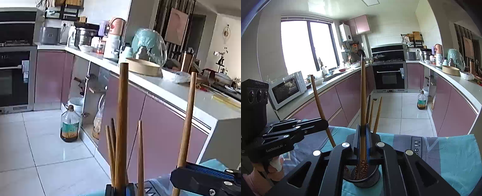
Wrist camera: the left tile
**Question:** For the log: distance between pixel (94, 14) and pixel (134, 62)?
Options: 0.84 m | 1.43 m
**Answer:** 1.43 m

**Question:** Of pixel (101, 169) and pixel (228, 112), which has the smaller depth?
Options: pixel (228, 112) | pixel (101, 169)
**Answer:** pixel (228, 112)

**Question:** Tell me the distance between the camera and pixel (77, 178).
Options: 2.50 m | 1.31 m
**Answer:** 1.31 m

**Question:** How much farther off is pixel (94, 14) than pixel (58, 177)?
Options: 0.94 m | 0.49 m | 1.83 m | 0.25 m
**Answer:** 0.94 m

